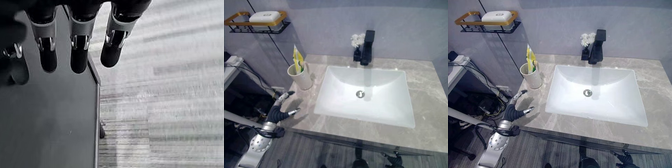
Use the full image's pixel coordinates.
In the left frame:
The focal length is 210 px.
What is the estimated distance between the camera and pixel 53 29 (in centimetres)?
14.2

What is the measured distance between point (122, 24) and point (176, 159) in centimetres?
52.9

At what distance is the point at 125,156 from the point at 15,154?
48.1 centimetres

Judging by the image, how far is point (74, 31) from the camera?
146 millimetres

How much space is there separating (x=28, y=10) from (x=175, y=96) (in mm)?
601

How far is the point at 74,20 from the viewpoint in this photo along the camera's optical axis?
13.0cm

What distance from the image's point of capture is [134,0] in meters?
0.094

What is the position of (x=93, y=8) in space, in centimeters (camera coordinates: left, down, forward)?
(0.8, -3.1, 9.7)

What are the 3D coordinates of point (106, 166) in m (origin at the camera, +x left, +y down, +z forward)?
(0.012, 0.235, 0.599)

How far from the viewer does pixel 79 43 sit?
0.156 meters

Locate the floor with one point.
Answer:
(208, 86)

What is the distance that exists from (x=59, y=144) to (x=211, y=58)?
58.1 cm

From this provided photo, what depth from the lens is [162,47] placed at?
0.756 m

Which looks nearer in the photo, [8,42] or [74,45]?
[8,42]

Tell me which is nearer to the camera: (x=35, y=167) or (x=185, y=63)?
(x=35, y=167)

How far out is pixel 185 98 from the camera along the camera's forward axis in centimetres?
65.8

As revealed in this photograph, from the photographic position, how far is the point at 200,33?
29.54 inches

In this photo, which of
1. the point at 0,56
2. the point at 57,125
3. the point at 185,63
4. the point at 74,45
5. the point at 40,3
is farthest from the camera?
the point at 185,63
